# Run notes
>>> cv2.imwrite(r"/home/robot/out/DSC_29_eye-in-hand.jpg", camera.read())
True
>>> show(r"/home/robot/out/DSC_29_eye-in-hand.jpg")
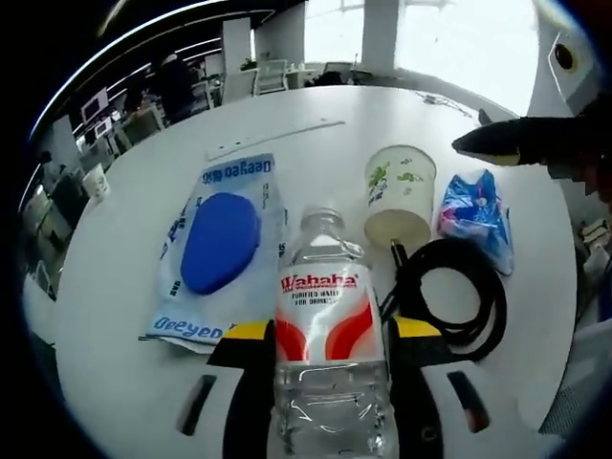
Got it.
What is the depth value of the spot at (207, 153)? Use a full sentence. In camera coordinates, the spot at (207, 153) has a depth of 31 cm.
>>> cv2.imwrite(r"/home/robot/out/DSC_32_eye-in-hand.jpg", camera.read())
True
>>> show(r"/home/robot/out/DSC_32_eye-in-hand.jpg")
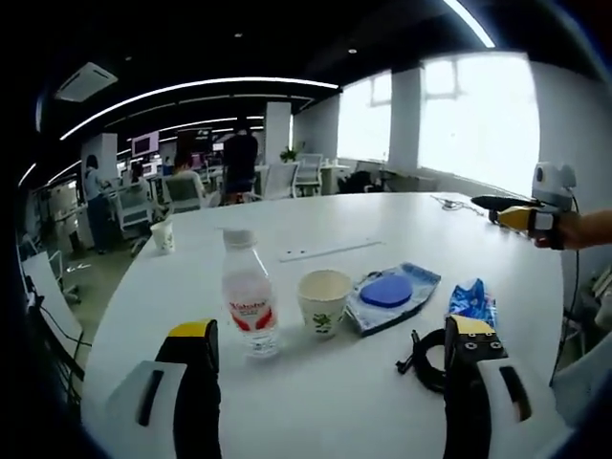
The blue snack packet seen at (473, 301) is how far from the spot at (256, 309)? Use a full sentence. The spot at (256, 309) and the blue snack packet seen at (473, 301) are 36 cm apart.
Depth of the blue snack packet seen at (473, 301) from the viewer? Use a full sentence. Looking through the camera, the blue snack packet seen at (473, 301) is about 29 cm away.
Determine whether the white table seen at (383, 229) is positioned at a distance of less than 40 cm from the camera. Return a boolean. False
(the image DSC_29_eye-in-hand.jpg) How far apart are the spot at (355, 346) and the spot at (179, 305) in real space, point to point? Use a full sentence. From the spot at (355, 346) to the spot at (179, 305) it is 14 cm.
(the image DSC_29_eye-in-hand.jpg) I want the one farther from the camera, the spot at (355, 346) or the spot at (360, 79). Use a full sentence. For the spot at (355, 346) versus the spot at (360, 79), the deeper object is the spot at (360, 79).
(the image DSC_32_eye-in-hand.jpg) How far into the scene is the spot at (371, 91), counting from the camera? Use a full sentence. The distance from the camera to the spot at (371, 91) comes out to 314 cm.
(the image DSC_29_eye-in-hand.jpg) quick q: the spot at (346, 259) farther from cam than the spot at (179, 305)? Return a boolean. False
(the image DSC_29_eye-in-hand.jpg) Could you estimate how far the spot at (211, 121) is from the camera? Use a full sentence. By my estimate, the spot at (211, 121) is 48 cm from the camera.
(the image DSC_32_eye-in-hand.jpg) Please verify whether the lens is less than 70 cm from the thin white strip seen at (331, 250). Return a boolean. True
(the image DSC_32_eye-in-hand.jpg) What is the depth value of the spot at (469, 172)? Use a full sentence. The range from the camera to the spot at (469, 172) is 190 cm.
